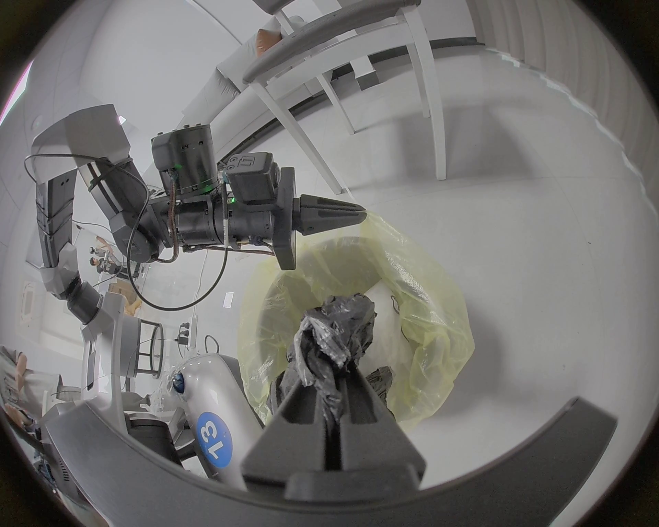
Which is nearest the camera out of pixel column 350, row 179 and pixel column 285, row 307?
pixel column 285, row 307
Tell me the distance between pixel column 350, row 179 and pixel column 285, row 307.
52.1 centimetres
Is pixel column 169, row 269 nearer to the camera than pixel column 195, row 319, or the other way round?
pixel column 195, row 319
How far does the camera sit from pixel column 460, row 400?
23.7 centimetres
Give me the range from the camera to pixel column 419, row 200.
43.1 centimetres
